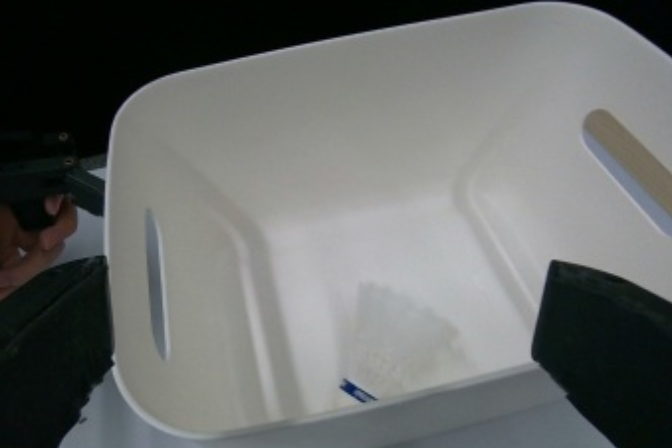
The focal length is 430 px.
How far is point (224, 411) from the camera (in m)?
0.263
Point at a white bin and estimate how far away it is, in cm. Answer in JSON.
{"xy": [187, 129], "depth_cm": 24.8}
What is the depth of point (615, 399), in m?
0.069
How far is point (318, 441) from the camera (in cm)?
16.7
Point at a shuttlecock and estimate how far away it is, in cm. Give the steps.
Position in the image: (395, 347)
Edge pixels: (348, 338), (434, 361)
Apparent size = sqrt((434 - 348)^2 + (361 - 338)^2) = 89 px
Physical size ≈ 5.6 cm
Depth = focal length * physical size / apparent size = 430 * 5.6 / 89 = 27.1 cm
